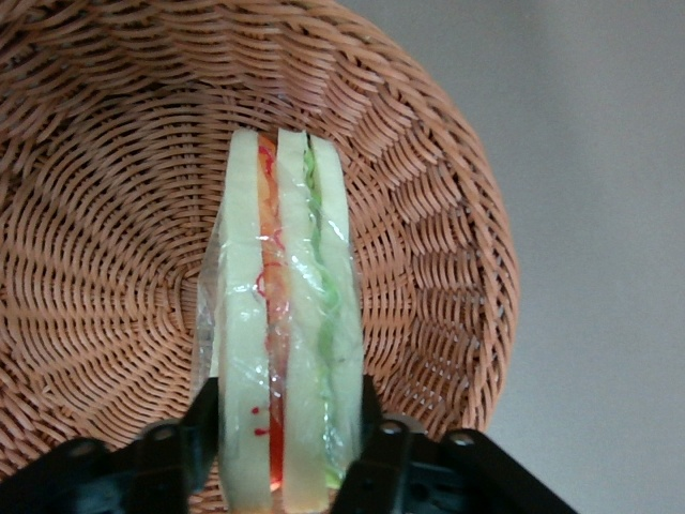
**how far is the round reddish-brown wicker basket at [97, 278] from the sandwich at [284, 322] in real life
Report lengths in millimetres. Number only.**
132

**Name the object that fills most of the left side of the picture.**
a round wicker basket

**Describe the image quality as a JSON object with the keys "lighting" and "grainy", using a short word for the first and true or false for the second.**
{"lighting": "dim", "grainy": true}

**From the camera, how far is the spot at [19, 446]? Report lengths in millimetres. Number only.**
214

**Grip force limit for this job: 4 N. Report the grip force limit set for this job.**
4 N

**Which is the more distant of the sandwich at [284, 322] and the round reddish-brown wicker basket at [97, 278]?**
round reddish-brown wicker basket

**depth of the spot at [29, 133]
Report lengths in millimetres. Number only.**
187

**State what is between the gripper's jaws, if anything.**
a wrapped sandwich

